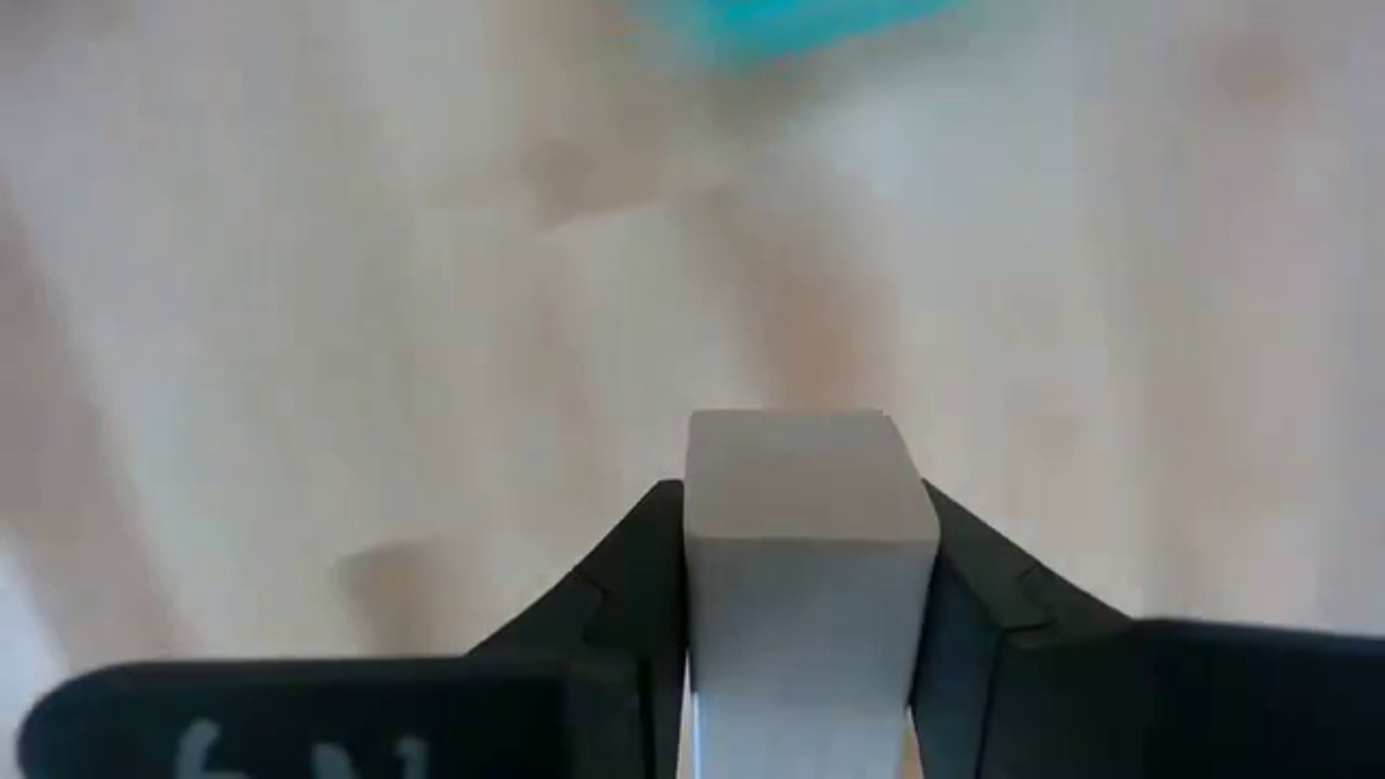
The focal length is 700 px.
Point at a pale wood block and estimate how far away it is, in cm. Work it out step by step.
Pixel: (790, 509)
Endpoints: (689, 593), (927, 593)
Size in the image = 927 - 689 = 238 px
True size ≈ 2.6 cm
Distance from the camera = focal length · true size / size in the image = 700 · 2.6 / 238 = 7.6 cm
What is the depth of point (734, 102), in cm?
18.7
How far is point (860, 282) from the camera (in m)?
0.198
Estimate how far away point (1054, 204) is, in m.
0.197
